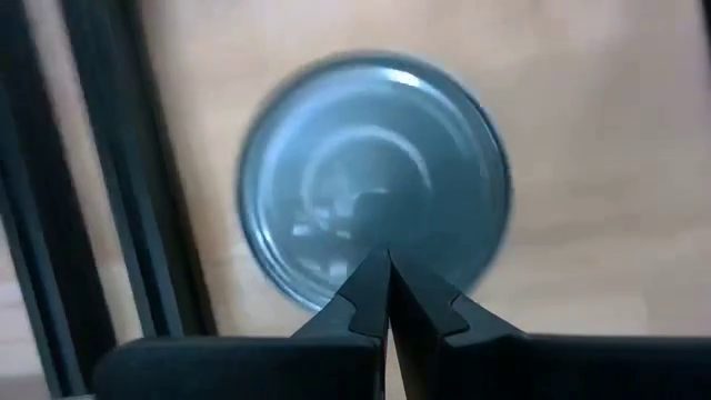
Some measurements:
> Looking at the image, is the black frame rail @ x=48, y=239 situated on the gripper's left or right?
left
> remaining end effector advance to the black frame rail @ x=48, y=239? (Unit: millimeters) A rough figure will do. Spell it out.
forty-four millimetres
